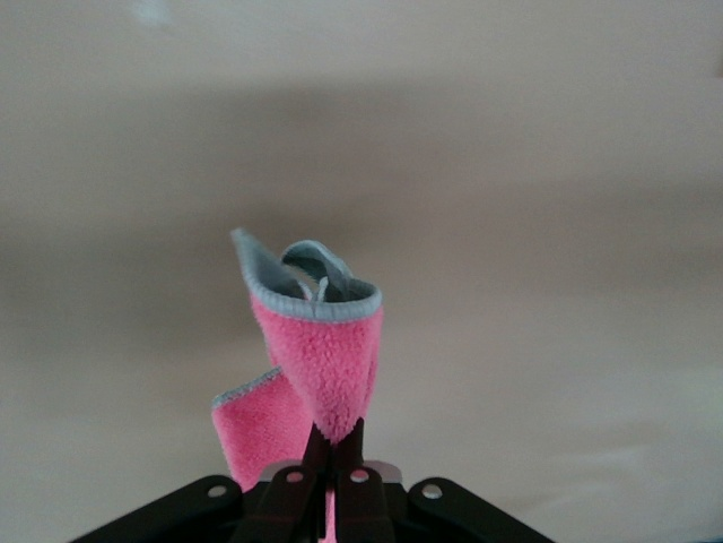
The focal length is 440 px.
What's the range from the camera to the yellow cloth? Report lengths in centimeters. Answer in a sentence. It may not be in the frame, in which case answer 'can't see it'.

can't see it

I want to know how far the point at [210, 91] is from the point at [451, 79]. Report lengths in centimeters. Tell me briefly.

~20.2 cm

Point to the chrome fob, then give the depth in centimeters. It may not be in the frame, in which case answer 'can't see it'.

can't see it

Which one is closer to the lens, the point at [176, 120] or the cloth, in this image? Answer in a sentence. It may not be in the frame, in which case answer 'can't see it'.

It looks like the cloth is nearer.

